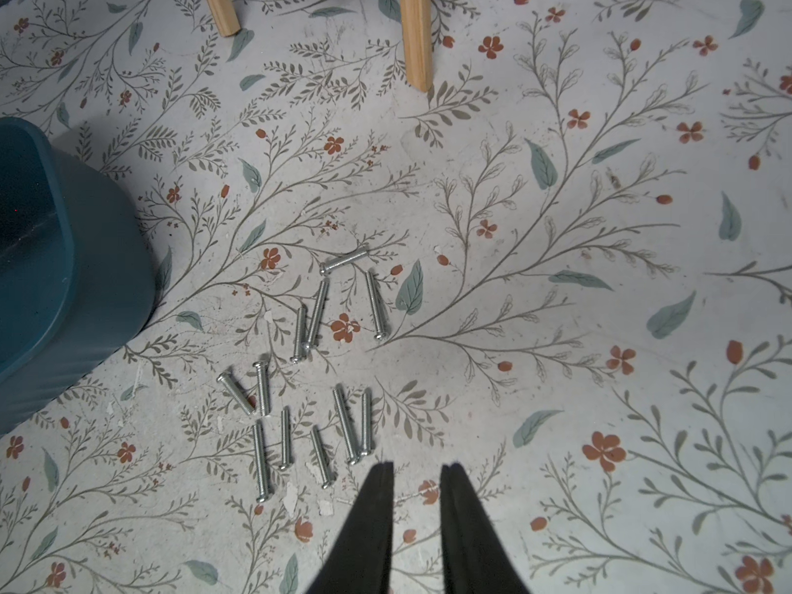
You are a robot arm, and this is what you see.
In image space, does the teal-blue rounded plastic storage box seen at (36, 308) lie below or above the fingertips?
above
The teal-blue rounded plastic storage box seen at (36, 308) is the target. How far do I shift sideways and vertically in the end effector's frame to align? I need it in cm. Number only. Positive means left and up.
+32.1, -4.8
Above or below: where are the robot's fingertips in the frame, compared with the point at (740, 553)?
above
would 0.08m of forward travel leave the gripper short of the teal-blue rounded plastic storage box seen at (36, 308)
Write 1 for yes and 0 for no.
1
